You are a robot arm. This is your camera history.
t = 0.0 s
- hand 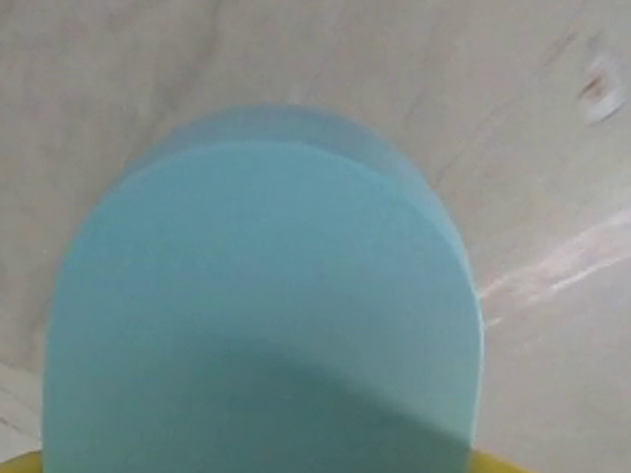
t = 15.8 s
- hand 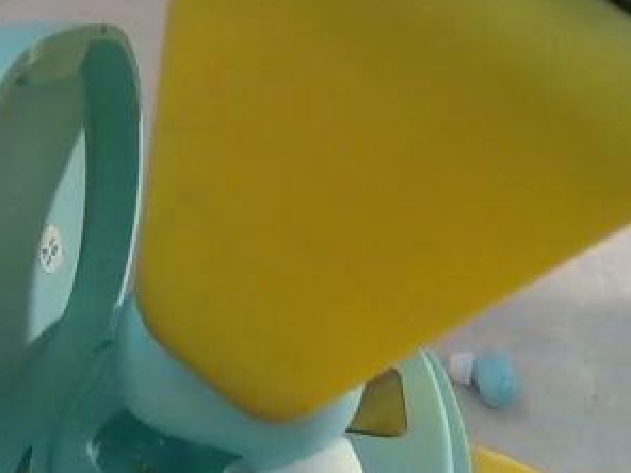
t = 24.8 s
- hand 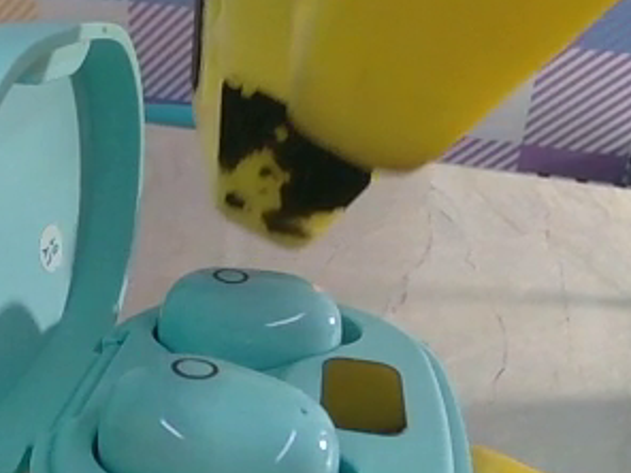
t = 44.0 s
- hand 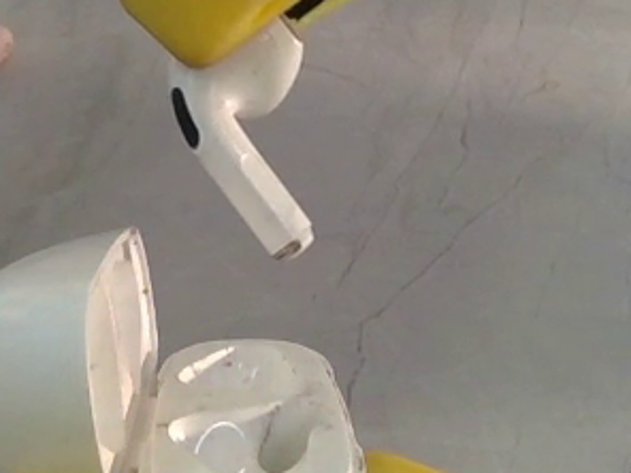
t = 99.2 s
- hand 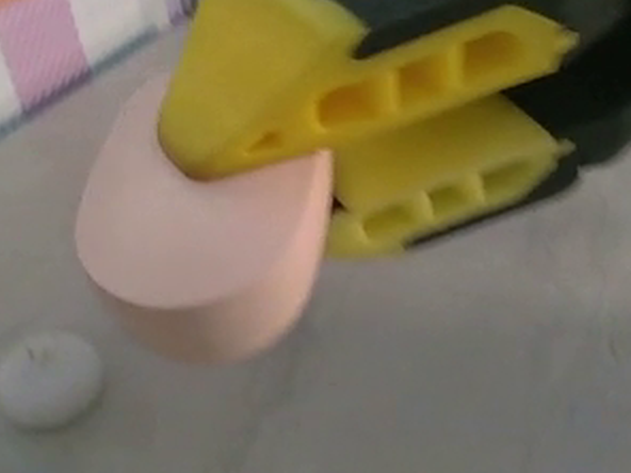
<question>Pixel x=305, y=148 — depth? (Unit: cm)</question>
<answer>Around 13.8 cm.</answer>
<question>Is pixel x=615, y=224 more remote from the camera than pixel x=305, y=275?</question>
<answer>Yes.</answer>
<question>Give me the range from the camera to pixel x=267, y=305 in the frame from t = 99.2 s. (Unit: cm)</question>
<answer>Around 13.6 cm.</answer>
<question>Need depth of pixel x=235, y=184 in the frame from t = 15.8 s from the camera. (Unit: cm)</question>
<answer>Around 5.1 cm.</answer>
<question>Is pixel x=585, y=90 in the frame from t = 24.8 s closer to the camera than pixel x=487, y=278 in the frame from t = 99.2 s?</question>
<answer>No.</answer>
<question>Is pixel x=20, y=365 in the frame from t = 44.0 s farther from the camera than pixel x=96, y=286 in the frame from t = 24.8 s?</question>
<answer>No.</answer>
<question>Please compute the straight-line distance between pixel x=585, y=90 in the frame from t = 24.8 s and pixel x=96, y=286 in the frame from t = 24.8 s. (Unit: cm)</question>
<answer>Around 65.4 cm.</answer>
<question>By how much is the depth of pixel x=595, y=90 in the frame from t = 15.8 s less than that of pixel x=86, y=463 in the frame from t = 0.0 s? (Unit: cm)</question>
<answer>3.9 cm.</answer>
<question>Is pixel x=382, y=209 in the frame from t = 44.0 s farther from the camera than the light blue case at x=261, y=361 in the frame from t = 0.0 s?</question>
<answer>Yes.</answer>
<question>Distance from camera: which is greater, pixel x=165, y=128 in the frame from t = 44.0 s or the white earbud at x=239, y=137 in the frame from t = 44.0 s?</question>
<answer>Pixel x=165, y=128 in the frame from t = 44.0 s.</answer>
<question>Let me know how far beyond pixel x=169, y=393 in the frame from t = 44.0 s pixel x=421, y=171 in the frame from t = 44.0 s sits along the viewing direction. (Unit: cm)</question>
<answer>Around 22.4 cm.</answer>
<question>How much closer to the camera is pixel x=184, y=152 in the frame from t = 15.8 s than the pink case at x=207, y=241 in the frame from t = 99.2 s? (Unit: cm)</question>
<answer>8.2 cm.</answer>
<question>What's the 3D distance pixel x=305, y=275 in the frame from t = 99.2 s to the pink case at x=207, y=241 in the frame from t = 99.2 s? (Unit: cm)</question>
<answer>Around 1.9 cm.</answer>
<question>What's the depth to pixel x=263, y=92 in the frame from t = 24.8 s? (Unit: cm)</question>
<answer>Around 11.9 cm.</answer>
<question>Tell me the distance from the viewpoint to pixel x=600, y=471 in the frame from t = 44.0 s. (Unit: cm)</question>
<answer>Around 23.6 cm.</answer>
